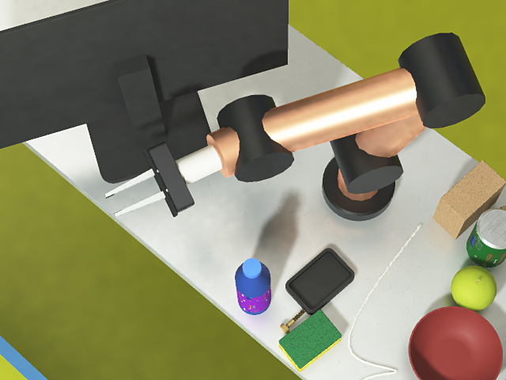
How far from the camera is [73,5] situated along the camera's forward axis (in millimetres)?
2006

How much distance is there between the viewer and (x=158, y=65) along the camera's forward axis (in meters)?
1.68

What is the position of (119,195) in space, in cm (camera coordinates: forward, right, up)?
(184.8, -24.6, -1.1)

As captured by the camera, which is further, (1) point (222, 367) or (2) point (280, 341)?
(1) point (222, 367)

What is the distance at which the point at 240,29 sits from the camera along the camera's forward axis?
166.2cm

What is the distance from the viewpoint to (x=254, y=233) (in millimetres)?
1814

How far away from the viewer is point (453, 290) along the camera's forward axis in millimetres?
1718

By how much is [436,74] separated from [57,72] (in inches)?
23.53

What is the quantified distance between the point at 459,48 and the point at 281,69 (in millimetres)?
507

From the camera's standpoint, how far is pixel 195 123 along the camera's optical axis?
1890 millimetres

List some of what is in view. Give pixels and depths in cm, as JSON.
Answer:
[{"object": "can", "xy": [489, 239], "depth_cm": 168.3}, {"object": "bolt", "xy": [286, 326], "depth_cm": 172.8}]

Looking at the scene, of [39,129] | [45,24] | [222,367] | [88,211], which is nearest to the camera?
[45,24]

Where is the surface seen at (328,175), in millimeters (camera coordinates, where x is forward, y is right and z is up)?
(1816, 137, 27)

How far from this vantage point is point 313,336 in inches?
67.08

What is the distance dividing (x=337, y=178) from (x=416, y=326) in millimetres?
304

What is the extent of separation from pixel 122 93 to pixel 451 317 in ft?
2.23

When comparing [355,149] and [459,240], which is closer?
[355,149]

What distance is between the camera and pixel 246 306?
5.637 feet
